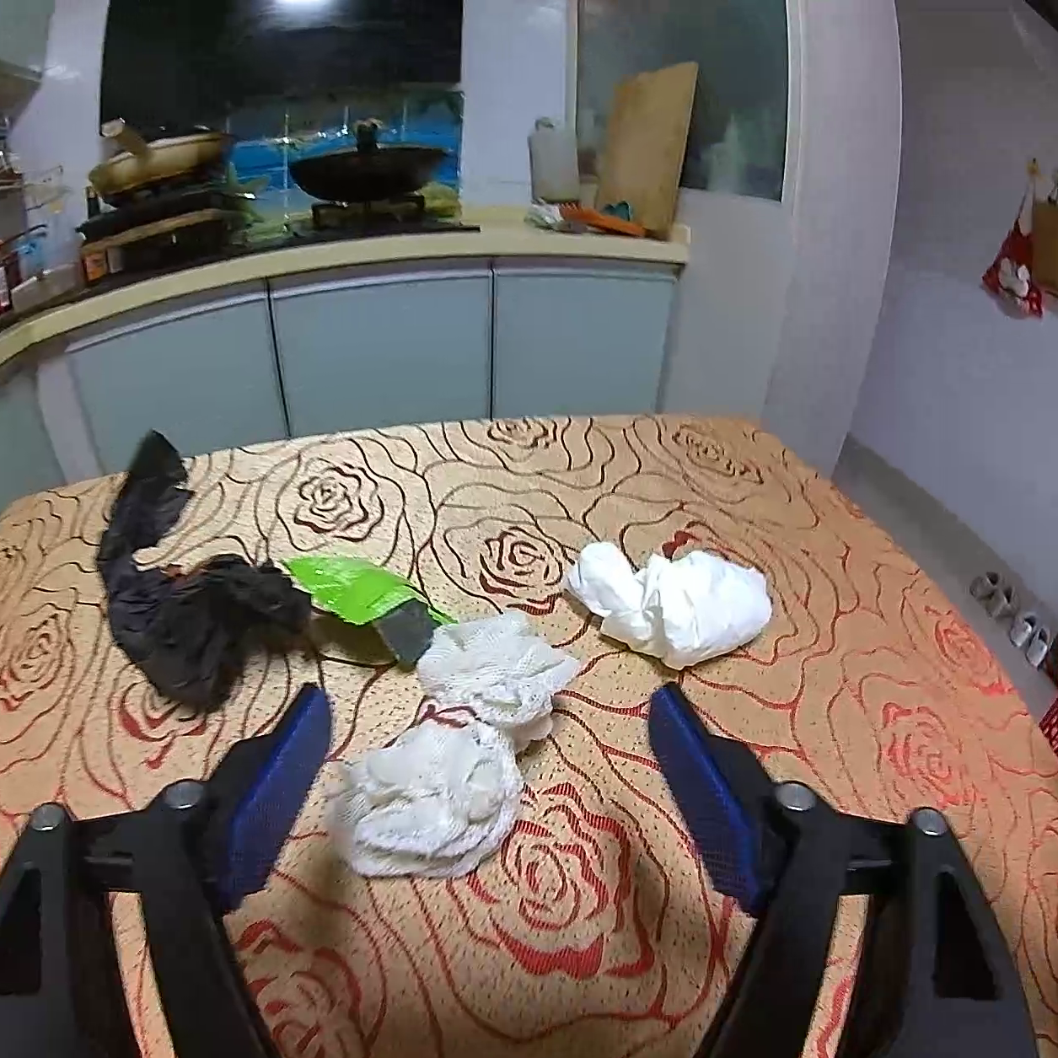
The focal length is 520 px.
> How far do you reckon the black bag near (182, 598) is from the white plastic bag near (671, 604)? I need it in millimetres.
Approx. 172 mm
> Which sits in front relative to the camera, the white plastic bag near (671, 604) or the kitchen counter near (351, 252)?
The white plastic bag
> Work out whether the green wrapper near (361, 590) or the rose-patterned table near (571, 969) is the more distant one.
The green wrapper
